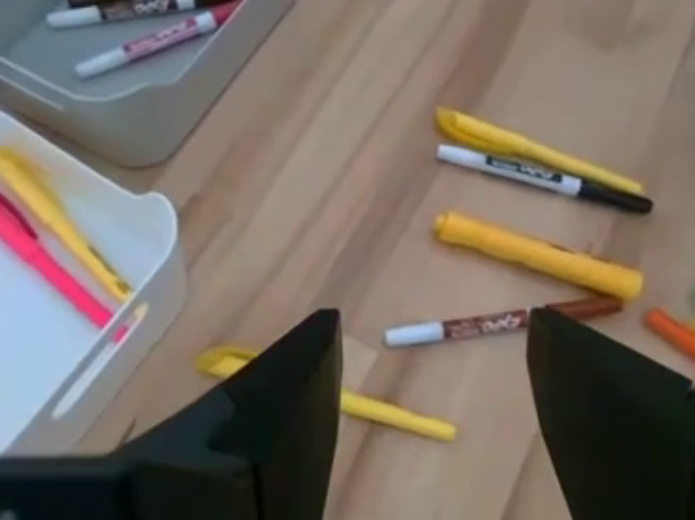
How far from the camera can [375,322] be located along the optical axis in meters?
0.34

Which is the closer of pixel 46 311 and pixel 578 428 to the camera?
pixel 578 428

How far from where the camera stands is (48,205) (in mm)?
341

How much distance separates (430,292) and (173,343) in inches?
5.58

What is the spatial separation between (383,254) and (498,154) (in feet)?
0.33

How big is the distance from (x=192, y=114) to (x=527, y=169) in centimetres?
20.4

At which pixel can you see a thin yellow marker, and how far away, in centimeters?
[400,418], 31.4 centimeters

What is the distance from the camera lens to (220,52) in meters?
0.35

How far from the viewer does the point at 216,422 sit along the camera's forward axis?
67 millimetres

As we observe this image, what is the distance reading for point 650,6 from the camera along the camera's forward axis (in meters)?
0.44

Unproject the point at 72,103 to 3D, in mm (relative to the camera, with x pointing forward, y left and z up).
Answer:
(293, 129, 74)

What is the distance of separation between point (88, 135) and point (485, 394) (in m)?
0.25

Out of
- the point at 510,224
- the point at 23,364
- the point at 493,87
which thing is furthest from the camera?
the point at 493,87

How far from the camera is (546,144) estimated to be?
38.6cm

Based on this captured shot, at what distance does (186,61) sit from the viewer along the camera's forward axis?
1.281 ft

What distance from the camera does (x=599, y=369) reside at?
3.09 inches

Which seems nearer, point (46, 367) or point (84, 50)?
point (46, 367)

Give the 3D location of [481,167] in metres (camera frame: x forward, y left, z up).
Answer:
(0.371, -0.083, 0.057)
